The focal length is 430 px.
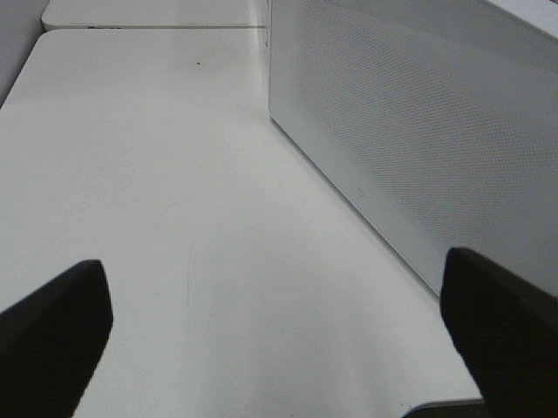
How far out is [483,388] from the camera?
10.4 cm

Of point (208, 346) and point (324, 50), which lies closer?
point (208, 346)

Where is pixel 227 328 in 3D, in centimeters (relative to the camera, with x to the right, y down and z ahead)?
(-4.3, 12.0, 37.3)

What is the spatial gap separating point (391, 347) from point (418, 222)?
10.8cm

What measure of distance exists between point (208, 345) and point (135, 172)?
0.224 metres

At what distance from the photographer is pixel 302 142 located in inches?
19.90

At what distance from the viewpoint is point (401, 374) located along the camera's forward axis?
35.1cm

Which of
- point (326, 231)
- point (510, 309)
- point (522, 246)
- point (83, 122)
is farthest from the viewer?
point (83, 122)

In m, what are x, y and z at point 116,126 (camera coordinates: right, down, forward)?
(-0.202, -0.080, 0.543)

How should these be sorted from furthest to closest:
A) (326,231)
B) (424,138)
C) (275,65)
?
1. (275,65)
2. (326,231)
3. (424,138)

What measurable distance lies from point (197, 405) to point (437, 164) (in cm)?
25.9

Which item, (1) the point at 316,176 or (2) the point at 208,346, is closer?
(2) the point at 208,346

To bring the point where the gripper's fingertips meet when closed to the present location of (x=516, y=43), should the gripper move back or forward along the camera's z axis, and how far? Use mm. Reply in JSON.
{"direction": "forward", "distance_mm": 116}

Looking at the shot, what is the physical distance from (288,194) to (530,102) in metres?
0.272

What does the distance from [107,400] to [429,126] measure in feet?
1.049

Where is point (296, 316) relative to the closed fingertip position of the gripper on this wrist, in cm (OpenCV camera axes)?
(1.7, 8.0, 26.1)

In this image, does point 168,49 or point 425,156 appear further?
point 168,49

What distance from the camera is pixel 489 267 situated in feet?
0.344

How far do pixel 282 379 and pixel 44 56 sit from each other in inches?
22.68

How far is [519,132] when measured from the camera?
0.841 feet

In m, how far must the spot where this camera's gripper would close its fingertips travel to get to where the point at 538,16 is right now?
0.214

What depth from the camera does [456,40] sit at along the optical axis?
0.270 meters

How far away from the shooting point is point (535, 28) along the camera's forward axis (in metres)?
0.221

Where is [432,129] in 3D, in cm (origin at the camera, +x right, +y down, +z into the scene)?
(11.3, -4.5, 31.7)

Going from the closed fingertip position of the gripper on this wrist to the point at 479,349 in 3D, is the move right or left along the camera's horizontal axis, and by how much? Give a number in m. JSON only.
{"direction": "right", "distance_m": 0.049}

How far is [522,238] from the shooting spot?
28.3 cm

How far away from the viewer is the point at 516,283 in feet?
0.319
